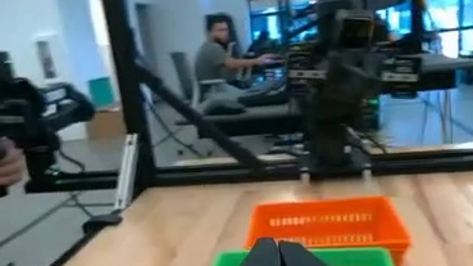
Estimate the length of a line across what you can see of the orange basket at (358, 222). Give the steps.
Physical size ≈ 17.8 cm
Edges: (254, 213), (409, 235)
Size in the image = √((409 - 254)² + (235 - 213)²) = 157 px
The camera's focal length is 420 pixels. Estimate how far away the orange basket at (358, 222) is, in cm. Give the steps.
Distance = focal length × physical size / size in the image = 420 × 17.8 / 157 = 47.6 cm
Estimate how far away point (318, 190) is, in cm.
69.4
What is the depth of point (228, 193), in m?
0.736
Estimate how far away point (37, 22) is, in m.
5.079
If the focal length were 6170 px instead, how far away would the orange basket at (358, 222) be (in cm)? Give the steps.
Distance = focal length × physical size / size in the image = 6170 × 17.8 / 157 = 699.5 cm
